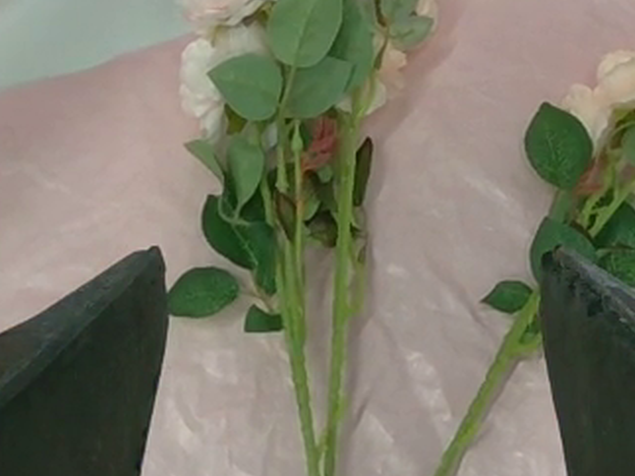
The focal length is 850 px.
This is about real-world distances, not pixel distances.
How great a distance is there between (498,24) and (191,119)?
19.0 centimetres

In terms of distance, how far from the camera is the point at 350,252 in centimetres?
43.1

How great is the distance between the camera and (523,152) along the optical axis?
459 millimetres

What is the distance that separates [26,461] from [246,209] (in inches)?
13.68

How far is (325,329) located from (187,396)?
73 mm

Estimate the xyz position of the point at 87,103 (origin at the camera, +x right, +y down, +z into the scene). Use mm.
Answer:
(-134, -79, 497)

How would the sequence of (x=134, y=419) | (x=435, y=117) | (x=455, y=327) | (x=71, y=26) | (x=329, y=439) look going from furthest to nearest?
(x=71, y=26)
(x=435, y=117)
(x=455, y=327)
(x=329, y=439)
(x=134, y=419)

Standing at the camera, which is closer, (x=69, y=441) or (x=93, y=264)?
(x=69, y=441)

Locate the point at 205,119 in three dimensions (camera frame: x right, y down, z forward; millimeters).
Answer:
(-58, -63, 446)

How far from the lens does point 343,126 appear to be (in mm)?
440

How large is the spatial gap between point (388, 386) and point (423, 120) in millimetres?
152

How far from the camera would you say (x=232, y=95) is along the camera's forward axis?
429 millimetres

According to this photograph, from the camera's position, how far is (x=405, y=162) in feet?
1.520

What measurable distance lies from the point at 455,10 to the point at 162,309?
0.403 metres

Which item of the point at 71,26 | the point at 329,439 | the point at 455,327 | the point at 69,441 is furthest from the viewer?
the point at 71,26

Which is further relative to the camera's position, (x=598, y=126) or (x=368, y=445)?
(x=598, y=126)

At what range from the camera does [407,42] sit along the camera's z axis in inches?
18.25

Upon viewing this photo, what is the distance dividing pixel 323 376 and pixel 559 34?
24.5 cm

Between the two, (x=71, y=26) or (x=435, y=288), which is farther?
(x=71, y=26)

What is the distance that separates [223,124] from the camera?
0.441 meters

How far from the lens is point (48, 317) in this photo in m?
0.113

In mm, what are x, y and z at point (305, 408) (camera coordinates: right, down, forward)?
(-5, 75, 386)

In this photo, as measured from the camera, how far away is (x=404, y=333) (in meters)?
0.423
